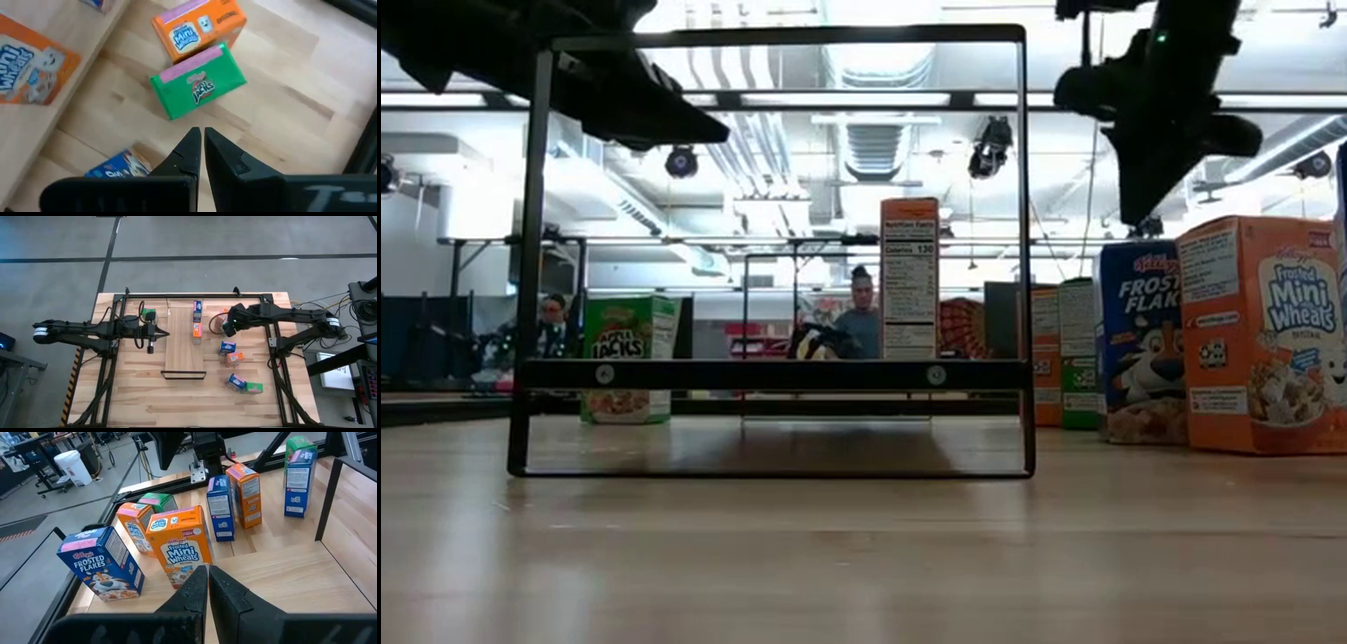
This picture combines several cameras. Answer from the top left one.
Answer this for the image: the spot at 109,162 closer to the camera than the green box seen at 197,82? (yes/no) No.
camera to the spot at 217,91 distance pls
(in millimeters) 159 mm.
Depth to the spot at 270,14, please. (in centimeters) 28.6 cm.
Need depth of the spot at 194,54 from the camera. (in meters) 0.171 m.
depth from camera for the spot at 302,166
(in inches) 10.6 in.
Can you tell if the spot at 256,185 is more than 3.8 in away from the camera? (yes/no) No.
